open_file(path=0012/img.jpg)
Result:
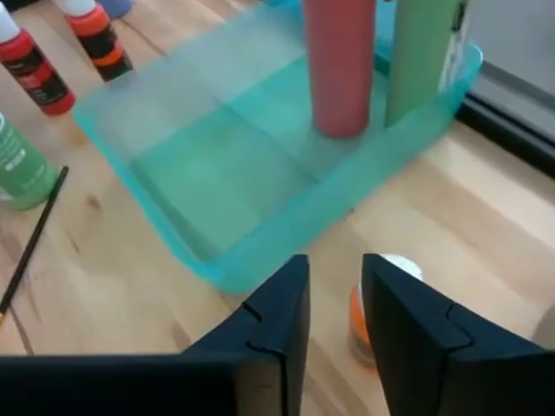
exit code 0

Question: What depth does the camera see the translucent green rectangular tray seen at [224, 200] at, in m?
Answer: 0.313 m

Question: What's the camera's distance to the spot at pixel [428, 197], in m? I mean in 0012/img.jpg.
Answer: 0.287 m

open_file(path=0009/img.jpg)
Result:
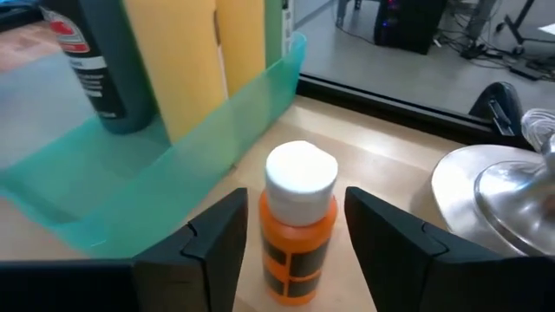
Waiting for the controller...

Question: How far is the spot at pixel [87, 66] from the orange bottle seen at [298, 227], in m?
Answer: 0.214 m

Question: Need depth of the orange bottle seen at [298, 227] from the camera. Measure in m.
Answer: 0.111 m

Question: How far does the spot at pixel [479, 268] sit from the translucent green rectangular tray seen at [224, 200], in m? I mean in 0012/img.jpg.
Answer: 0.192 m

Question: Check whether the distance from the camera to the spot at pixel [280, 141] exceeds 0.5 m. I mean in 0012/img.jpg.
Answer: no

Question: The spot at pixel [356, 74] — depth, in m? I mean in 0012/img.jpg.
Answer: 0.278 m

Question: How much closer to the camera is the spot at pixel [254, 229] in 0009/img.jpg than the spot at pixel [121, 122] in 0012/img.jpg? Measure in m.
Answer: 0.125 m

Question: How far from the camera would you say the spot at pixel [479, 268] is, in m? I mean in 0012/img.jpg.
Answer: 0.252 m

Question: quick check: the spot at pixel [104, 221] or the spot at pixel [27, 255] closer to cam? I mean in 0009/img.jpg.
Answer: the spot at pixel [104, 221]

